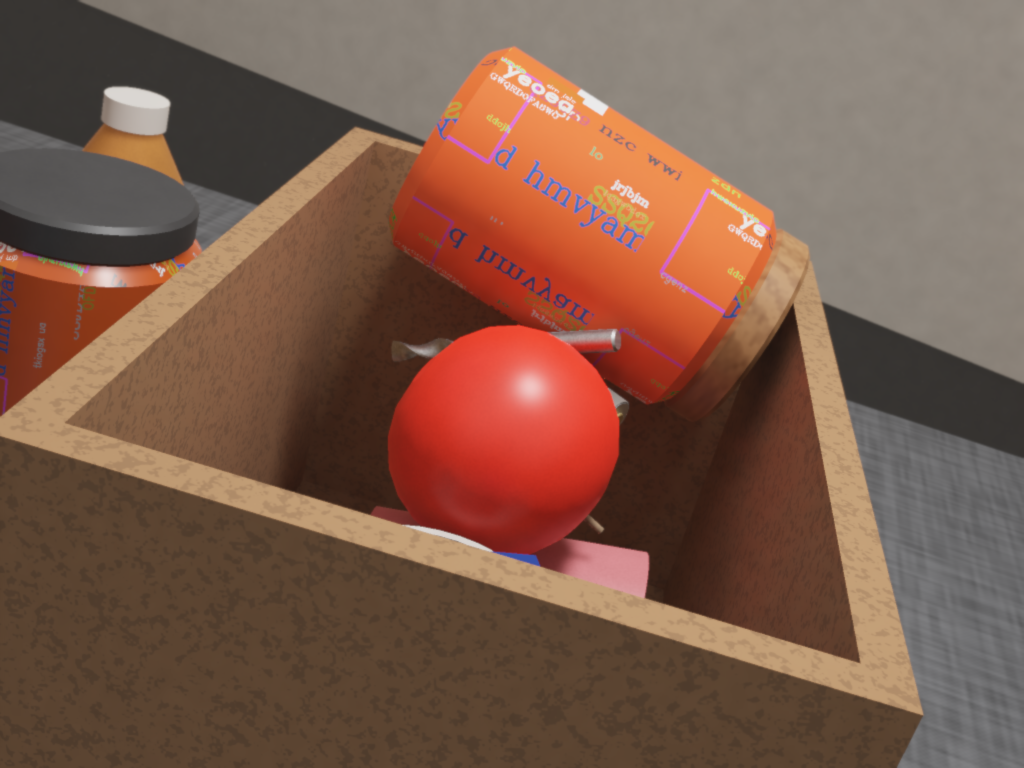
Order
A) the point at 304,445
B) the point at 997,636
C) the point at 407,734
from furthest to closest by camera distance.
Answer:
the point at 997,636, the point at 304,445, the point at 407,734

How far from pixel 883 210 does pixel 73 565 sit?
298.0 cm

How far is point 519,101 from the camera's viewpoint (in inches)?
17.14

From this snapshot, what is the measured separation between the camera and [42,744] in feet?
0.95

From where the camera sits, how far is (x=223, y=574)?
0.865 feet

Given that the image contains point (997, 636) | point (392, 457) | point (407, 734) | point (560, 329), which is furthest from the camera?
point (997, 636)

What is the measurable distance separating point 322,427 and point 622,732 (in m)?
0.34

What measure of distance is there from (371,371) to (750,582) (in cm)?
22.5

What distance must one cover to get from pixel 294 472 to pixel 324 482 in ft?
0.09

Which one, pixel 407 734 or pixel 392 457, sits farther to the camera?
pixel 392 457

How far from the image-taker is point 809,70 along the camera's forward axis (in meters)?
3.03

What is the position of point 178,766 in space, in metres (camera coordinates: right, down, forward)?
(-0.076, 0.087, 0.287)

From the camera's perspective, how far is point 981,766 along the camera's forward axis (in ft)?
1.74

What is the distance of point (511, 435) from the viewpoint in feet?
1.27

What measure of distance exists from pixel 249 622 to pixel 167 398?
3.61 inches

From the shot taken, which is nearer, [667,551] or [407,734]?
[407,734]

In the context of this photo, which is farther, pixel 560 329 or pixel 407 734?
pixel 560 329

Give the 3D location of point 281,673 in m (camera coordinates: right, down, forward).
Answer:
(-0.050, 0.063, 0.272)

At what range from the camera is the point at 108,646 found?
0.28m

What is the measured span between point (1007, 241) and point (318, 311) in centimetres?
273.8

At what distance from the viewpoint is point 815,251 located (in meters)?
3.14

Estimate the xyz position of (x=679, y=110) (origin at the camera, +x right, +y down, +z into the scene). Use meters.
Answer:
(0.427, -0.698, 3.202)

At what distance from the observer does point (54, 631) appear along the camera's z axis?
0.28 m
